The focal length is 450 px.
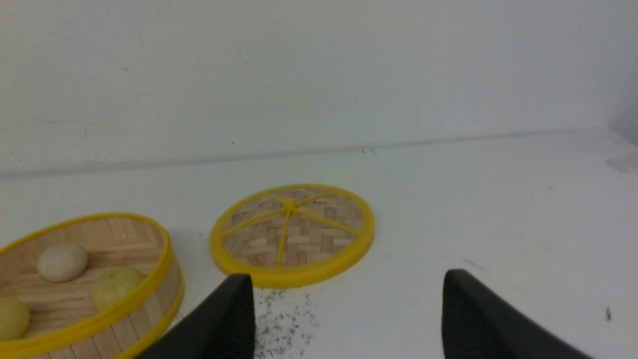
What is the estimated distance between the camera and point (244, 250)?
0.56m

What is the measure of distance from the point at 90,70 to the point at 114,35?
80 mm

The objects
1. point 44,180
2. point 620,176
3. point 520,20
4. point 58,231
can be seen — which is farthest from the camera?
point 44,180

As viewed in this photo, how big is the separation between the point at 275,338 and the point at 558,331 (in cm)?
27.2

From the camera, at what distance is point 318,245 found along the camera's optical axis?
1.793 ft

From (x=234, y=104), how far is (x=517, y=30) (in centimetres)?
48.6

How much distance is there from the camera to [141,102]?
0.80 metres

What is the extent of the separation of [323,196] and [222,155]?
29.6 cm

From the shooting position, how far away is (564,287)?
47.6 centimetres

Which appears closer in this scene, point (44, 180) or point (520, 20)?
point (520, 20)

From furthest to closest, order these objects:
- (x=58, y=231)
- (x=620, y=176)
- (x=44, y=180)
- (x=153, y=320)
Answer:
(x=44, y=180) > (x=620, y=176) > (x=58, y=231) > (x=153, y=320)

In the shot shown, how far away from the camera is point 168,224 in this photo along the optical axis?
2.199 feet

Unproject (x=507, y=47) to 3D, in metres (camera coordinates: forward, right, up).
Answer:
(0.742, 0.291, 0.230)

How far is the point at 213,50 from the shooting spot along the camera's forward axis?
75.2 cm

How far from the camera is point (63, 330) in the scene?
40.4cm

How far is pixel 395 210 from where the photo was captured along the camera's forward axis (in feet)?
2.10

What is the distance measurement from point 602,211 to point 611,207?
16 millimetres

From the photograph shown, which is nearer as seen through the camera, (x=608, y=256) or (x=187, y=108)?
(x=608, y=256)

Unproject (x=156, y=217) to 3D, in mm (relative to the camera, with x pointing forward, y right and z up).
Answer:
(692, -262, -45)

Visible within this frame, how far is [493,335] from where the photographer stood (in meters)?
0.09

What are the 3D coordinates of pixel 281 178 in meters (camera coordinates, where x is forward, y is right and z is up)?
(0.759, -0.079, 0.015)

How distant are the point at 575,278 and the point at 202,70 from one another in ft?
2.07

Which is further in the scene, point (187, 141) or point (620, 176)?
point (187, 141)
